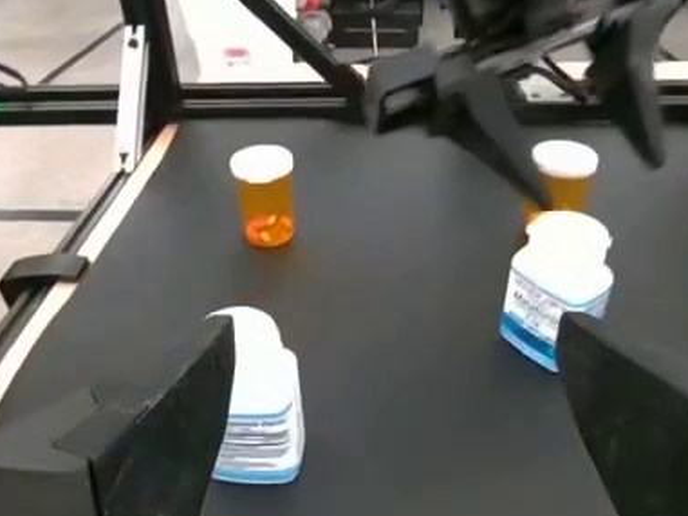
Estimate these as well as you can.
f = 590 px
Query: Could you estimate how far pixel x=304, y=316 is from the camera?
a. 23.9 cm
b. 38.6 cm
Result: b
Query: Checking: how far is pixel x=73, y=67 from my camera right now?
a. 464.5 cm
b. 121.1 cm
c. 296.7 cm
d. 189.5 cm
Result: c
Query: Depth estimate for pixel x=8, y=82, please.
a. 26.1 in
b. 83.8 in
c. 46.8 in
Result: a
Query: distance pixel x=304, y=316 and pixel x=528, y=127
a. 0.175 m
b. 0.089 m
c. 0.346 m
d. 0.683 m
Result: c
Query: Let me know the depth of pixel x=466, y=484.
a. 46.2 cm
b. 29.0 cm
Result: b
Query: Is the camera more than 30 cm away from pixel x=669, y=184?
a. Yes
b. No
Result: a
